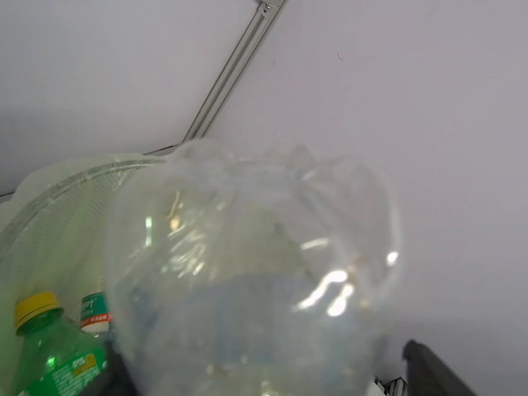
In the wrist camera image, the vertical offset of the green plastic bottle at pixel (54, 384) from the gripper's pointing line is 14.8 cm down.
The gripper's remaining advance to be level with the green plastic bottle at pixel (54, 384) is 8.7 cm.
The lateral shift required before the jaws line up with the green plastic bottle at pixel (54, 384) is 17.2 cm left.
